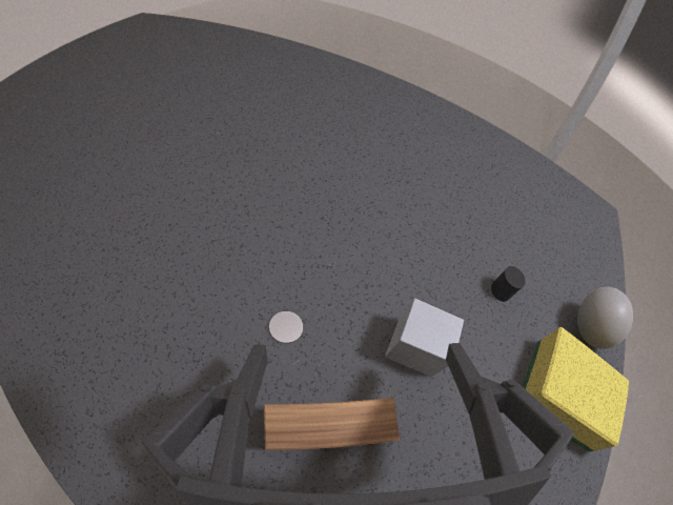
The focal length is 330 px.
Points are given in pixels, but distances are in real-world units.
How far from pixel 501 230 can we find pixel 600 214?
0.239 meters

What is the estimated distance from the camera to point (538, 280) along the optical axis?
0.923 feet

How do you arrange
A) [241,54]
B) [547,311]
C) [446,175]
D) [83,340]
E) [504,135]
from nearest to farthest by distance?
[83,340], [547,311], [446,175], [504,135], [241,54]

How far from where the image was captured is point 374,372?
212 mm

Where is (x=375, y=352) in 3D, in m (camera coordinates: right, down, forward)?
(0.028, 0.071, 0.221)

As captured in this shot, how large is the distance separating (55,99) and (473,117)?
2.344 ft

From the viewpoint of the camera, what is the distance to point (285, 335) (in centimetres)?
21.7

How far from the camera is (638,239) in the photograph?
1.784 m

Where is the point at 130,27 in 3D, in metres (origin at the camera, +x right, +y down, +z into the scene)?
(-0.542, -0.592, 0.591)

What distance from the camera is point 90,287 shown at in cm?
21.1

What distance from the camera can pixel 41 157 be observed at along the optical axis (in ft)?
0.942

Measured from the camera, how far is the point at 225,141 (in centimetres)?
33.2

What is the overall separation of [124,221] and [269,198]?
139mm

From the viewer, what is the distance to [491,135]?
433 mm

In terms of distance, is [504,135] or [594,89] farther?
[594,89]

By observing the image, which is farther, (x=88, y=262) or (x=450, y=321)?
(x=88, y=262)

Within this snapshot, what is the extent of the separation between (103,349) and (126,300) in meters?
0.043
